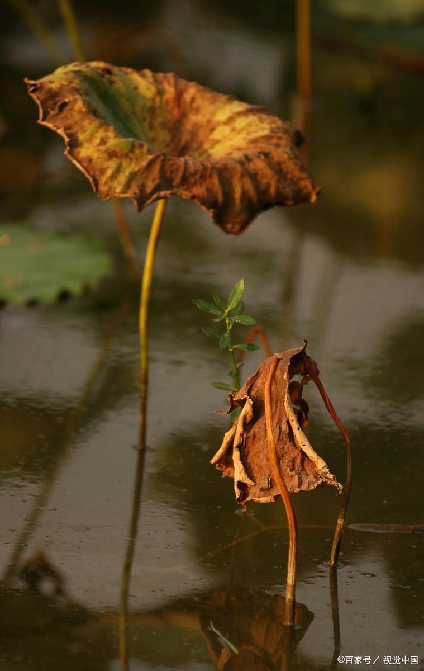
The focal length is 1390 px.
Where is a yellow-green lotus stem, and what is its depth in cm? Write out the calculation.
Location: (144, 315)
Opposite edges: (138, 448), (158, 201)
Size in pixels = sqrt((158 - 138)**2 + (448 - 201)**2) = 248 px
True size ~ 29.3 cm
Distance = focal length * true size / size in pixels = 1390 * 29.3 / 248 = 164.2 cm
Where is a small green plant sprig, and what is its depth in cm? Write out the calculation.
Location: (230, 321)
Opposite edges: (233, 390), (236, 284)
Size in pixels = sqrt((236 - 233)**2 + (390 - 284)**2) = 106 px
True size ~ 11.2 cm
Distance = focal length * true size / size in pixels = 1390 * 11.2 / 106 = 146.9 cm
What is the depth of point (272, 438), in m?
1.354
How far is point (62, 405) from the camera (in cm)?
178.0
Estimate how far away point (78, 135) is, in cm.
151.0
